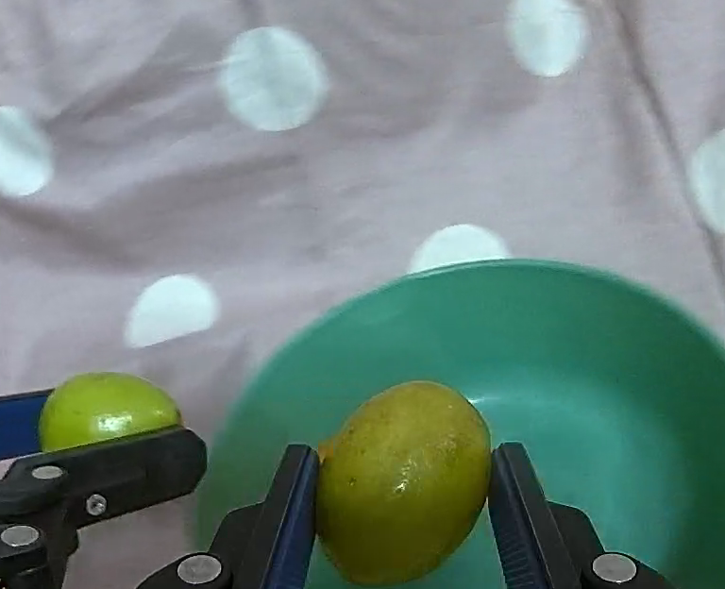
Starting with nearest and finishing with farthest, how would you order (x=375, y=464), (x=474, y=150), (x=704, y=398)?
(x=375, y=464) < (x=704, y=398) < (x=474, y=150)

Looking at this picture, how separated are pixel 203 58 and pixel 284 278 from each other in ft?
0.535

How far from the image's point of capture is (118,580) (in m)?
0.268

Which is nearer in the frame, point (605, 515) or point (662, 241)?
point (605, 515)

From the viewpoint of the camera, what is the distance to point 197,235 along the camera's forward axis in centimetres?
40.4

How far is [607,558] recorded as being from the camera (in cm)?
7.5

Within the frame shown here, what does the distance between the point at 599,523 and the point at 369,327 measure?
137 millimetres

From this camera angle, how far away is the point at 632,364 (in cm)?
23.5

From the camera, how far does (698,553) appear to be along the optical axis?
0.592 feet

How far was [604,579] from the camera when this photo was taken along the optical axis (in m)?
0.070

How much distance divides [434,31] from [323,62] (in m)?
0.078

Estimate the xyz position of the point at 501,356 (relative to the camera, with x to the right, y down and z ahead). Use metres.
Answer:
(0.067, 0.030, 0.274)

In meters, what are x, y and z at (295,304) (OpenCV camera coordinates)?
(-0.045, 0.007, 0.393)

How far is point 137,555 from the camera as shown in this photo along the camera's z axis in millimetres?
279

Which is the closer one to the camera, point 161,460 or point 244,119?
point 161,460

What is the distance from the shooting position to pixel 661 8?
325mm

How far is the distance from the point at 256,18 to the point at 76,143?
0.152 metres

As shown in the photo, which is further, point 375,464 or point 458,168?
point 458,168

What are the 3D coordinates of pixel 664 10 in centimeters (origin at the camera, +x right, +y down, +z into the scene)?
(20.2, -19.7, 32.4)

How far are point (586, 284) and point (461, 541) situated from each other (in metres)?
0.160

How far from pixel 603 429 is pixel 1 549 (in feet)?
0.814

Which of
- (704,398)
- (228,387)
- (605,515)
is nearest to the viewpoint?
(704,398)

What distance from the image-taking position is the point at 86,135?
0.364 meters
